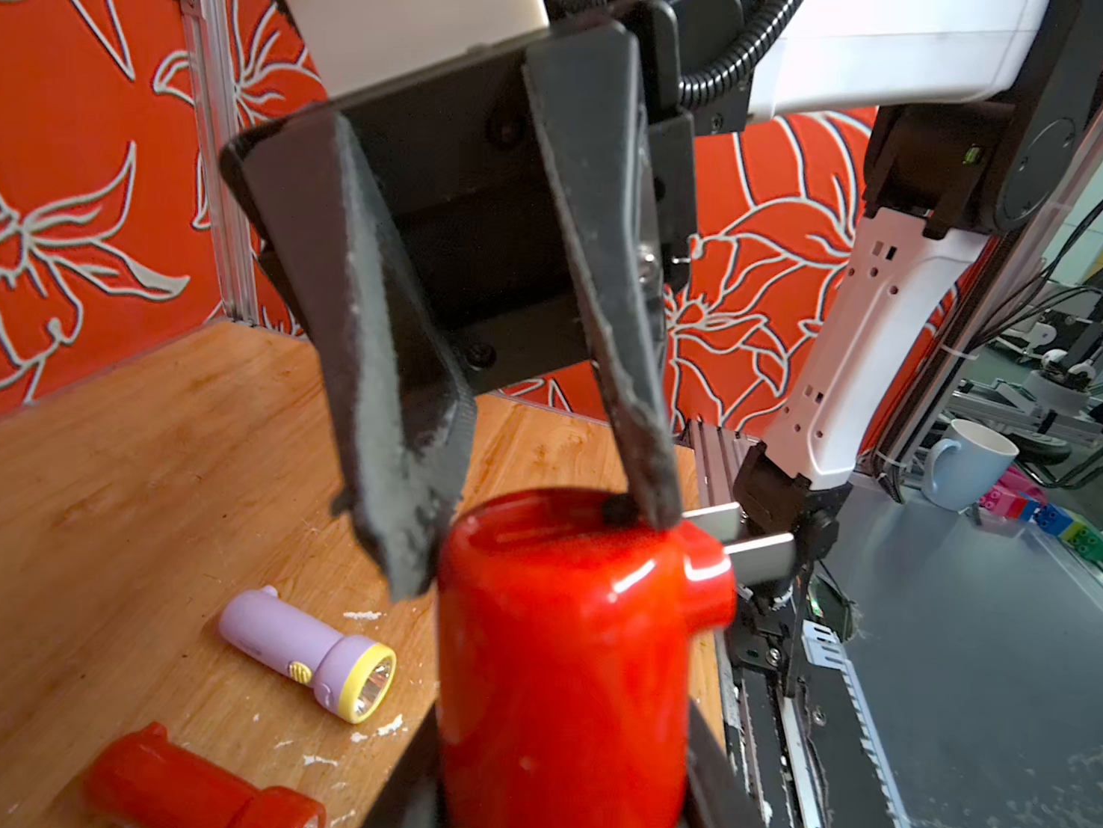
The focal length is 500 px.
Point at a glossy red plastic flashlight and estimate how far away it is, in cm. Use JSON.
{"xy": [591, 584], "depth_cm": 6.0}
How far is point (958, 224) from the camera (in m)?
0.311
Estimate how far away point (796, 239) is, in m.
0.652
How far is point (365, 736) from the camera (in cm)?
32.9
